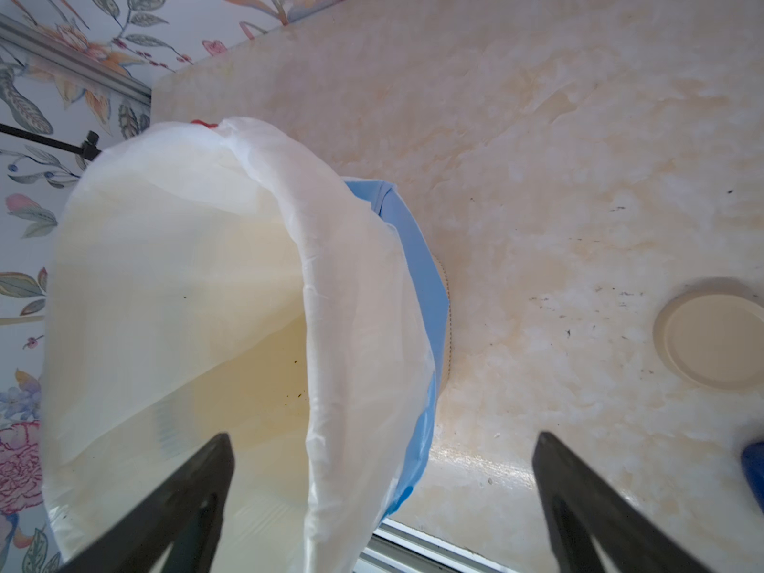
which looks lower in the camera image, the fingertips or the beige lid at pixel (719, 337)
In the camera image, the fingertips appear lower than the beige lid at pixel (719, 337).
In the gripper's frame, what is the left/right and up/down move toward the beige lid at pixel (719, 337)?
Go 292 mm to the right and 82 mm down.
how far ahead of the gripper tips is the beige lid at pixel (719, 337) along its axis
Still 167 mm.
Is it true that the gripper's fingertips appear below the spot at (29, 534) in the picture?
No.
